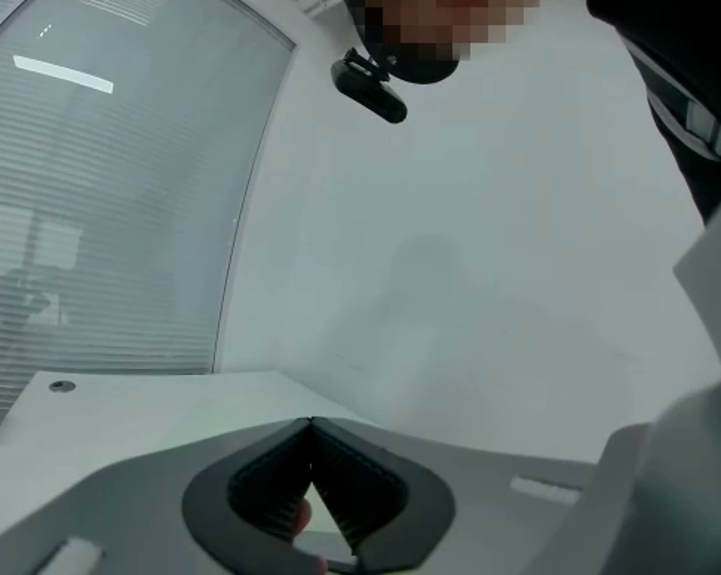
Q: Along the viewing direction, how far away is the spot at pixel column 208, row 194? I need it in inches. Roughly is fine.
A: Estimated at 24 in.
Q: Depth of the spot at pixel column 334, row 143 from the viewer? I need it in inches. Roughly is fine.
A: The camera is 35 in from the spot at pixel column 334, row 143.
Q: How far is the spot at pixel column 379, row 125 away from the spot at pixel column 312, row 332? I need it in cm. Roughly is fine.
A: 84 cm
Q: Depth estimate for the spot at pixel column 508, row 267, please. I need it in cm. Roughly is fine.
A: The spot at pixel column 508, row 267 sits about 55 cm away.
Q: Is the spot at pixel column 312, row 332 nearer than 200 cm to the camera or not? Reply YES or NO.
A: YES
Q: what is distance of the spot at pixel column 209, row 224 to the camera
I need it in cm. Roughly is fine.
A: Depth: 62 cm.
